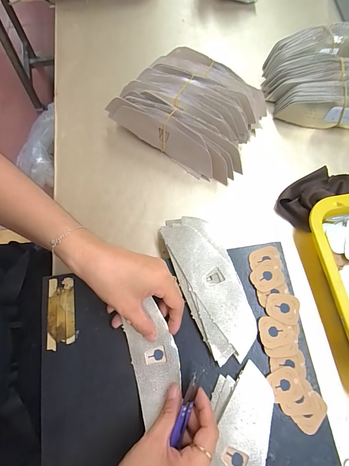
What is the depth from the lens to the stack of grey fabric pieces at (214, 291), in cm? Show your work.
Edges: (182, 217), (241, 363)
Real span parallel to the image plane ≈ 19.0 cm
Span in the image = sqrt((241 - 182)^2 + (363 - 217)^2) = 157 px
Focal length ≈ 270 px
Distance = focal length * real span / span in the image = 270 * 19.0 / 157 = 32.7 cm
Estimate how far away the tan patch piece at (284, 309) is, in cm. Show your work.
Edges: (265, 309), (299, 309)
Real span parallel to the image plane ≈ 4.1 cm
Span in the image = 299 - 265 = 34 px
Distance = focal length * real span / span in the image = 270 * 4.1 / 34 = 32.6 cm
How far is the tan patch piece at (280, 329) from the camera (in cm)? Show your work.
Edges: (259, 333), (296, 333)
Real span parallel to the image plane ≈ 4.4 cm
Span in the image = 296 - 259 = 37 px
Distance = focal length * real span / span in the image = 270 * 4.4 / 37 = 32.1 cm
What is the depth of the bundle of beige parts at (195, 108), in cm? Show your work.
Edges: (122, 90), (242, 173)
Real span parallel to the image plane ≈ 21.6 cm
Span in the image = sqrt((242 - 122)^2 + (173 - 90)^2) = 146 px
Distance = focal length * real span / span in the image = 270 * 21.6 / 146 = 39.9 cm
